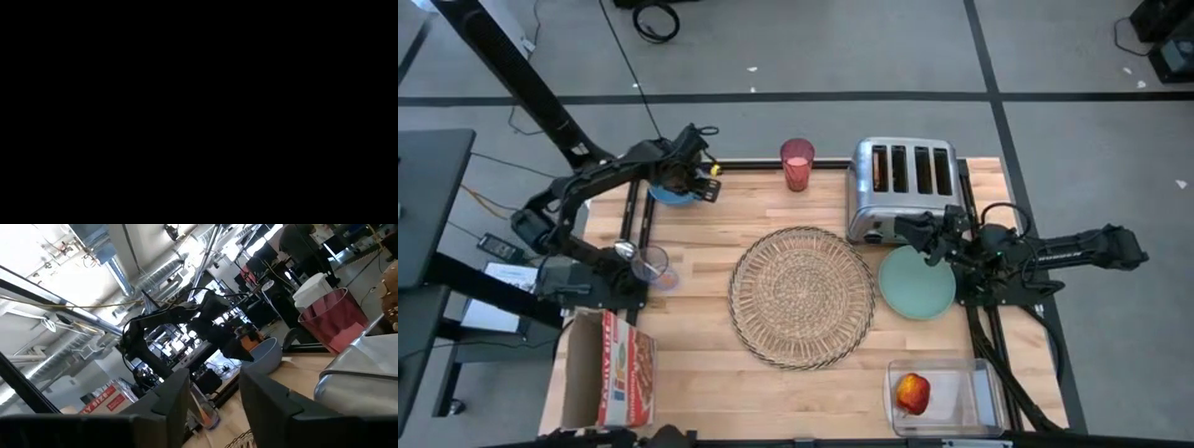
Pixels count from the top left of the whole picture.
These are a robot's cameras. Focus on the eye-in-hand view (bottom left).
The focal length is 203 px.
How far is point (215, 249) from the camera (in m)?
4.78
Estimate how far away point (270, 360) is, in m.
0.61
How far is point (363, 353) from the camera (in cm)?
12.8
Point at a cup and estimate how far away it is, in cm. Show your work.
Position in the image: (332, 317)
Endpoints: (315, 336), (356, 302)
Apparent size = √((356 − 315)² + (336 − 302)²) = 53 px
Physical size ≈ 8.4 cm
Depth = focal length × physical size ÷ apparent size = 203 × 8.4 ÷ 53 = 32.2 cm
